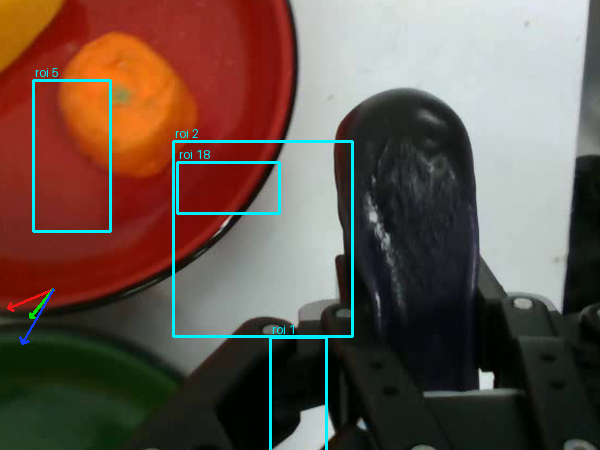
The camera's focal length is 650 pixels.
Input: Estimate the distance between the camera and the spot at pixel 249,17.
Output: about 0.32m
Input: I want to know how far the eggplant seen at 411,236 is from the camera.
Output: about 0.16m
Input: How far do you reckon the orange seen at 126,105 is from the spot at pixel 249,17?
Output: about 0.08m
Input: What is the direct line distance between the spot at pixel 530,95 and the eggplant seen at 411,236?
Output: about 0.22m
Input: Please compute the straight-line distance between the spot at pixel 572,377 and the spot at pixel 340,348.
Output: about 0.04m
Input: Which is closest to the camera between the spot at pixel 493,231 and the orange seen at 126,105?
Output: the orange seen at 126,105
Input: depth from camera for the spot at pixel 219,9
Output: about 0.33m
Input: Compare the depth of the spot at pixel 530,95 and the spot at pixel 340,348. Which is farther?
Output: the spot at pixel 530,95
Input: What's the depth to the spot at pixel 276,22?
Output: about 0.31m
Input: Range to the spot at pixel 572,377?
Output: about 0.11m
